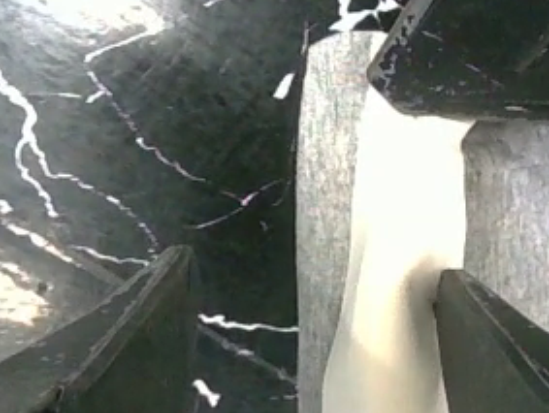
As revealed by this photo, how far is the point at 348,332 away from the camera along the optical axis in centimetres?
15.6

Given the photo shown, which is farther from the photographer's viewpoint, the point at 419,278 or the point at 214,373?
the point at 214,373

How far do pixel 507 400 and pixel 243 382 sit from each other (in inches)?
4.19

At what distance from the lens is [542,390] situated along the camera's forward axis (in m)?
0.083

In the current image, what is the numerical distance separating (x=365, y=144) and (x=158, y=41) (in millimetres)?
50

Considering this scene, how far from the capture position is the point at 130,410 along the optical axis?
10.3 cm

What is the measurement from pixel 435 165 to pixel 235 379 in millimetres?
73

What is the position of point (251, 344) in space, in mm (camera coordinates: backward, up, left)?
(-186, -33, 5)

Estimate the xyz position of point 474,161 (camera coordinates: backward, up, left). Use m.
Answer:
(-0.167, 0.010, -0.045)

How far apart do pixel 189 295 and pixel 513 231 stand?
0.076m

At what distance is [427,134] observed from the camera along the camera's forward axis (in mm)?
159

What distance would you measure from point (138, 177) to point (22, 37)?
38mm

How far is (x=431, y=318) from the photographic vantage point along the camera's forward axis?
161 millimetres

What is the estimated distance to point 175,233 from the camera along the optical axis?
0.176 m

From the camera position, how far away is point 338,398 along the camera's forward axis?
0.159m

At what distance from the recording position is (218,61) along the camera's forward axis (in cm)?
16.5

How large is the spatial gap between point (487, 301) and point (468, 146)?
5.7cm

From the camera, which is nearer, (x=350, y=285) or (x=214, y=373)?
(x=350, y=285)

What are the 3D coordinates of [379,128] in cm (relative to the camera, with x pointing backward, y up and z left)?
(-15.6, 1.6, -2.2)

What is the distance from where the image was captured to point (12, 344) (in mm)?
182
